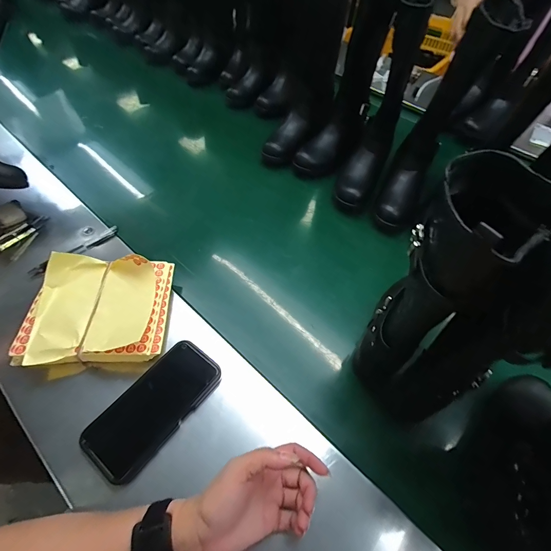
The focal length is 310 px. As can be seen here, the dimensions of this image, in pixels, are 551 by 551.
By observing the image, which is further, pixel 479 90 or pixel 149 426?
pixel 479 90

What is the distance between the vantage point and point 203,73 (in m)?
1.022

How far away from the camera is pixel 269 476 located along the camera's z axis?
330 millimetres

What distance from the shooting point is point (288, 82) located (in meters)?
0.893

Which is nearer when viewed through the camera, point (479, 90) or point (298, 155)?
point (298, 155)

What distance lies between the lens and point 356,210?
697 mm

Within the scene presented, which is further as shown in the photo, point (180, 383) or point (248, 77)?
point (248, 77)

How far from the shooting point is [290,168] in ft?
2.366

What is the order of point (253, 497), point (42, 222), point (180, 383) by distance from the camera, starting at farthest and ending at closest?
point (42, 222), point (180, 383), point (253, 497)

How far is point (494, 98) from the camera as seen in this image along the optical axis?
0.781 meters

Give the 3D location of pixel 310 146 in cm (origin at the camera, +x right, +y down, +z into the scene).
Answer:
(8.1, -29.5, 71.8)

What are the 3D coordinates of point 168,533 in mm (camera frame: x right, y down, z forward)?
(-96, 232, 282)

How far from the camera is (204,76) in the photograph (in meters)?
1.031

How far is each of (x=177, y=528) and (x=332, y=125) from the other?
75.4 centimetres

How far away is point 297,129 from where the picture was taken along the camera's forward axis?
0.738 metres

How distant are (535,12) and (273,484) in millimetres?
1083

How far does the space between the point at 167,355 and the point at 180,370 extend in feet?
0.095

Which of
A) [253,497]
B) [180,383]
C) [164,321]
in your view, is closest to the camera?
[253,497]

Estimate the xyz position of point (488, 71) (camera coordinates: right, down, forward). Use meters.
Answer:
(0.535, -0.513, 0.791)

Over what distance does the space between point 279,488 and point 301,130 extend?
27.65 inches

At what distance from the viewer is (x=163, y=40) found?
3.562ft

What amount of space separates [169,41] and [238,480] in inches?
52.33

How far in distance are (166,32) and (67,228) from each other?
863mm
